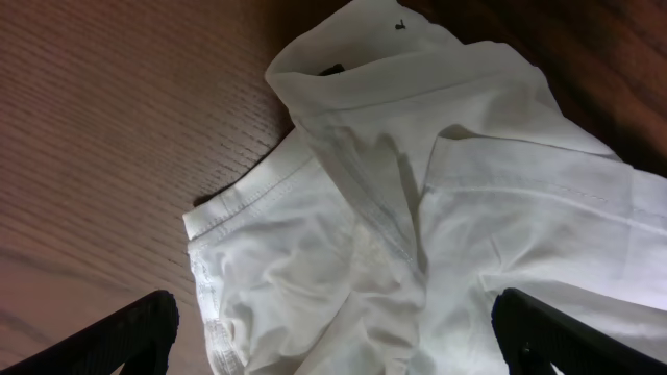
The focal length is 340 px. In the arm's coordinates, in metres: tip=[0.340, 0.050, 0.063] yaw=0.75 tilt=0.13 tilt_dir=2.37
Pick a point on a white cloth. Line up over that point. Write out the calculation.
White cloth: at (443, 197)
Going straight down, the gripper lands at: (335, 211)
Error right in the image: about 0.044 m
Error up in the image: about 0.016 m
Image right, in the arm's axes = (cos(yaw), sin(yaw)) = (cos(0.75), sin(0.75)) = (0.732, 0.682)
Image up, in the arm's axes = (-sin(yaw), cos(yaw)) = (-0.682, 0.732)
Move = error right * image right + error up * image up = 0.044 * (0.732, 0.682) + 0.016 * (-0.682, 0.732) = (0.021, 0.042) m
New position = tip + move = (0.340, 0.050) + (0.021, 0.042) = (0.361, 0.092) m
Distance to move = sqrt(0.021^2 + 0.042^2) = 0.047 m
Lined up before moving (within 0.02 m)? 0.047 >= 0.02, so no
